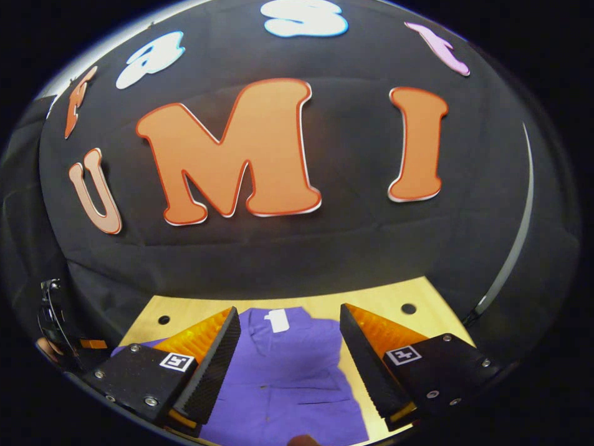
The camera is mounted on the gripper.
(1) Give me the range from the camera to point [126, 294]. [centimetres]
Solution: 58.3 centimeters
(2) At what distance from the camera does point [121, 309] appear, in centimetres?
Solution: 59.4 centimeters
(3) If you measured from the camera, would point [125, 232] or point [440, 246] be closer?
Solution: Point [125, 232]
